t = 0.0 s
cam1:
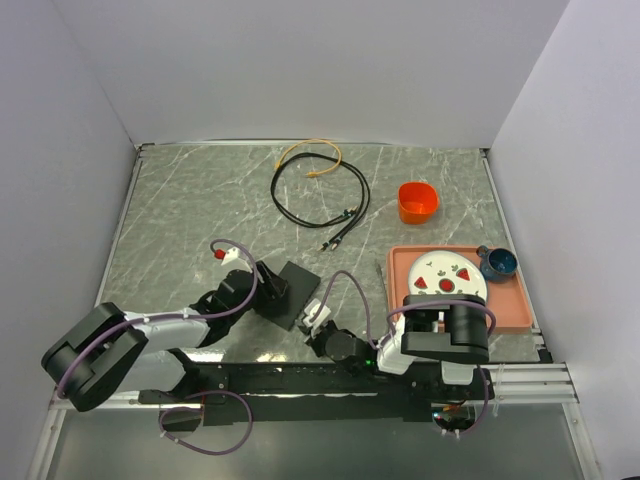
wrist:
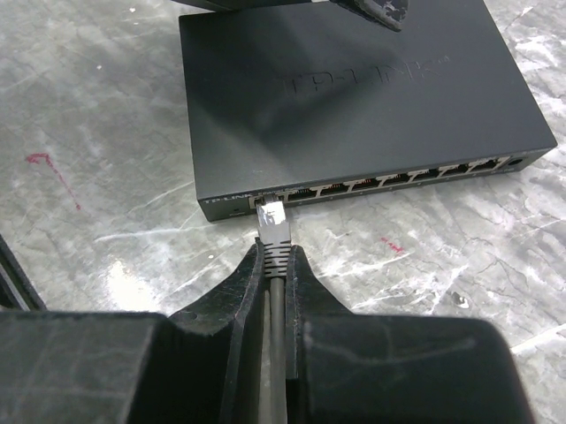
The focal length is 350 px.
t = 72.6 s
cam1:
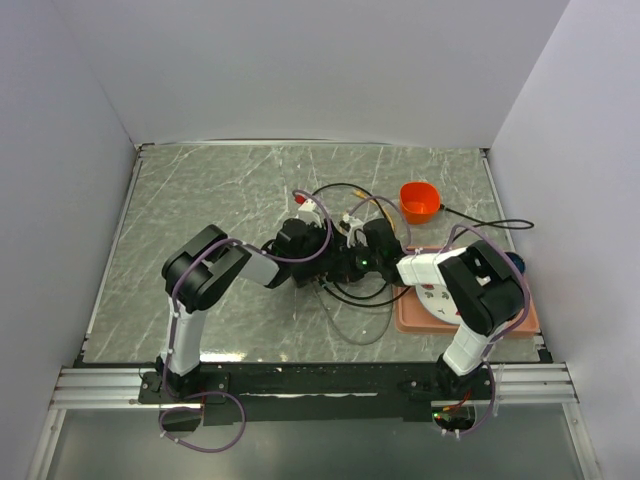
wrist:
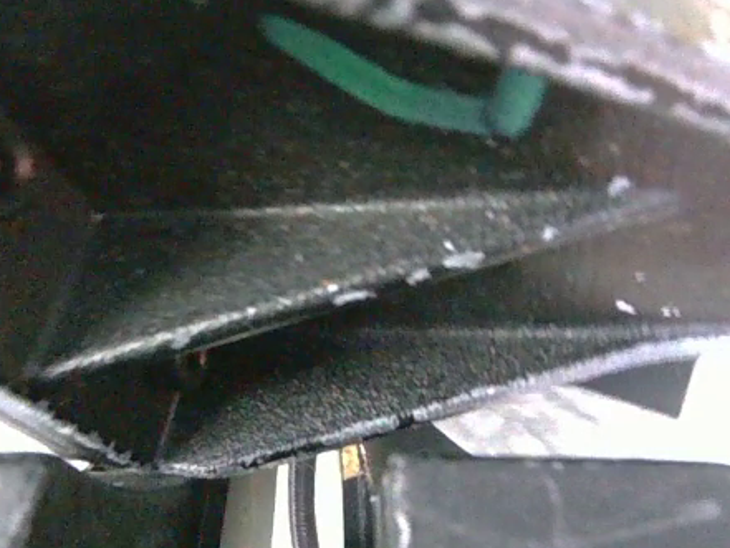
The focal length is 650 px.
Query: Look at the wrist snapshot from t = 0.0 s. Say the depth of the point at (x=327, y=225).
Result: ~16.1 centimeters.
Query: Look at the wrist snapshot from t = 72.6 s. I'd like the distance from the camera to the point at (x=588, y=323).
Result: ~6.5 centimeters.
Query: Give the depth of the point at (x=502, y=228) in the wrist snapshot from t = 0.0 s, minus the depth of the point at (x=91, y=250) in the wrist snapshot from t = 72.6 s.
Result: 10.6 centimeters.
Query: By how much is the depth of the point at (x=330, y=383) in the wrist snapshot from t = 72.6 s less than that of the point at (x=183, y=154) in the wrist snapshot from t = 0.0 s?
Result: 10.0 centimeters.
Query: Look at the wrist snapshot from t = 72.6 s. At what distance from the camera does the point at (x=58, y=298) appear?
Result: ~5.6 centimeters.
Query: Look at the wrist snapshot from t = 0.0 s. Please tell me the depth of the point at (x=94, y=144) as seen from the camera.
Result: ~17.0 centimeters.
